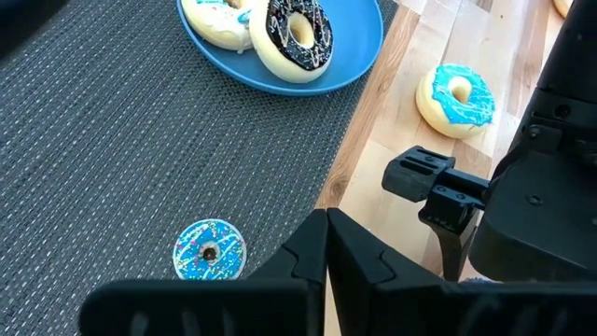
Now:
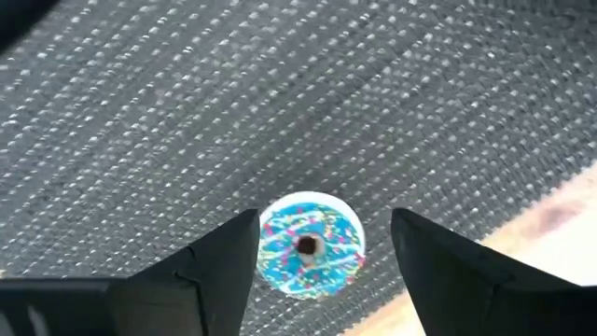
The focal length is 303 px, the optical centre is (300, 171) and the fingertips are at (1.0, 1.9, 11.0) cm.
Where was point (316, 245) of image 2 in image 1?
[215, 251]
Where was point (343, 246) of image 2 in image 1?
[226, 237]
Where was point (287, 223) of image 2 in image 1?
[189, 237]
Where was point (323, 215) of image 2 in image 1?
[207, 224]
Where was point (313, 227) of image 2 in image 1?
[205, 234]
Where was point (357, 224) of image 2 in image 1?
[228, 223]
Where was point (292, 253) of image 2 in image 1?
[200, 258]
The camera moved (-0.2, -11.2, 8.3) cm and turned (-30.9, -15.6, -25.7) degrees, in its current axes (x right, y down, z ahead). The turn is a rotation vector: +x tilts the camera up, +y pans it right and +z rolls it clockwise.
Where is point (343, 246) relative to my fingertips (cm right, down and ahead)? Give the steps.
In image 1: (226, 237)
Lens distortion: small
Without the rotation = (226, 237) rotated by (30.9, 15.6, 25.7) degrees = (324, 53)
Disparity in y = 53 − 246 = -193 px
Pixels from centre = 53 − 171 = -118 px
Depth = (focal length × move down − pixels from centre × move ahead) / disparity = (303 × (-11.2) − (-118) × 8.3) / (-193) = (-3393.6 − (-979.4)) / (-193) = -2414.2 / (-193) = 12.5 cm
Right of the camera = (x − centre x) × depth / focal length = (343 − 300) × 12.5 / 303 = 1.8 cm
Down from the camera = (y − centre y) × depth / focal length = (246 − 171) × 12.5 / 303 = 3.1 cm
From the fingertips = (right, down, depth) − fingertips = (1.8, 3.1, 12.5) − (1.0, 1.9, 11.0) = (0.8, 1.2, 1.5) cm
Between the fingers? maybe
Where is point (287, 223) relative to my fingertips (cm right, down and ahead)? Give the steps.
In image 1: (189, 237)
Lens distortion: small
Without the rotation = (189, 237) rotated by (30.9, 15.6, 25.7) degrees = (291, 37)
Disparity in y = 37 − 223 = -186 px
Pixels from centre = 37 − 171 = -134 px
Depth = (focal length × move down − pixels from centre × move ahead) / disparity = (303 × (-11.2) − (-134) × 8.3) / (-186) = (-3393.6 − (-1112.2)) / (-186) = -2281.4 / (-186) = 12.3 cm
Right of the camera = (x − centre x) × depth / focal length = (287 − 300) × 12.3 / 303 = -0.5 cm
Down from the camera = (y − centre y) × depth / focal length = (223 − 171) × 12.3 / 303 = 2.1 cm
From the fingertips = (right, down, depth) − fingertips = (-0.5, 2.1, 12.3) − (1.0, 1.9, 11.0) = (-1.5, 0.2, 1.3) cm
Between the fingers? maybe
